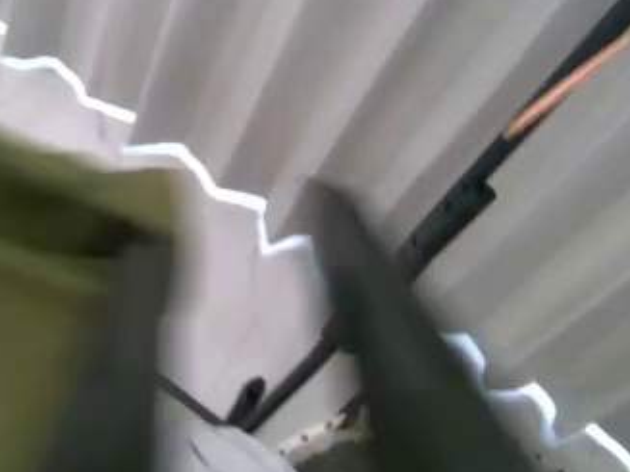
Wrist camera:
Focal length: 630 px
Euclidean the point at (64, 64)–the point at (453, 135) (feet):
3.2
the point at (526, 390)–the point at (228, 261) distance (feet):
2.4
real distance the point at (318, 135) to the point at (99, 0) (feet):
2.0
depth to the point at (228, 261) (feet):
4.6
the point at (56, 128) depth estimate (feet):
4.6
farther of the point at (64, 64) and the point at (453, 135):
point at (64, 64)
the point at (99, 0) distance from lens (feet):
4.4
